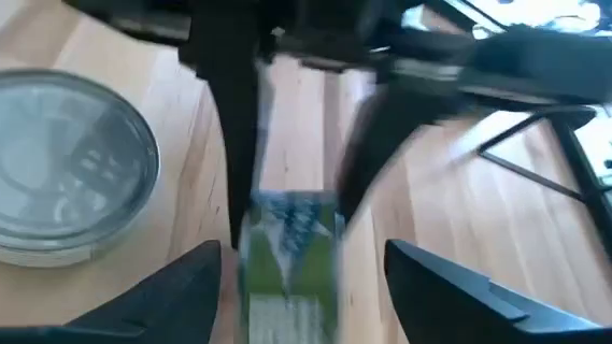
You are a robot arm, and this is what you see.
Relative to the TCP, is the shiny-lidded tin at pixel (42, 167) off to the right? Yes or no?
no
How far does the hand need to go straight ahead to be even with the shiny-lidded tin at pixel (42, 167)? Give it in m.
0.039 m in the pointing direction.
